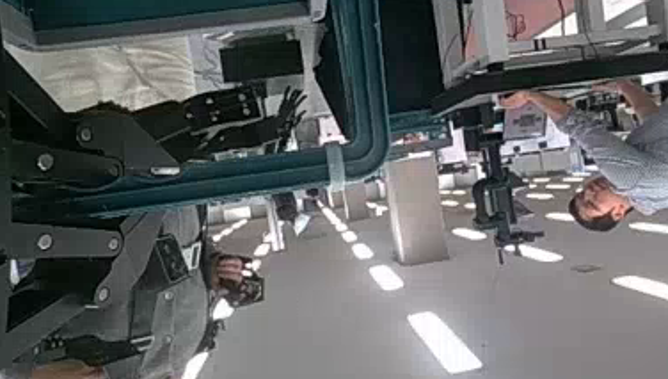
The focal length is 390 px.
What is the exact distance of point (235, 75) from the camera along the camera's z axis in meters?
2.599

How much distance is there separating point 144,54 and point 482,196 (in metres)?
1.834

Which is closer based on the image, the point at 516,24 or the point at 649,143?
the point at 649,143

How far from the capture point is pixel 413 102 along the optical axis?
95.84 inches

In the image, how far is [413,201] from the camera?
6369 mm

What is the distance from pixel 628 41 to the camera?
1.880 m

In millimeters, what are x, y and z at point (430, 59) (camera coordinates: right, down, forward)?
(600, -805, 2393)

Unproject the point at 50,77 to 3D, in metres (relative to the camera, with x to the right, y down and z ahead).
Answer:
(-0.522, -0.207, 0.708)

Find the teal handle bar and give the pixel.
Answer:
(359, 102)

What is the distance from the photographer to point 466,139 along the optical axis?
2159 millimetres

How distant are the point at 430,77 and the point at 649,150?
1261 millimetres

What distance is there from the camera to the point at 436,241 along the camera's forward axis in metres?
6.371

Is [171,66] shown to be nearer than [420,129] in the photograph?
Yes

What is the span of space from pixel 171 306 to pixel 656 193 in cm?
169.1

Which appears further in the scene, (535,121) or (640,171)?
(535,121)

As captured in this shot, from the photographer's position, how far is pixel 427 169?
640.1 centimetres

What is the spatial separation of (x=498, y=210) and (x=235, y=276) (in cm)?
160.9

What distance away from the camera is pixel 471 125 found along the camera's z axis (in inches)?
81.69
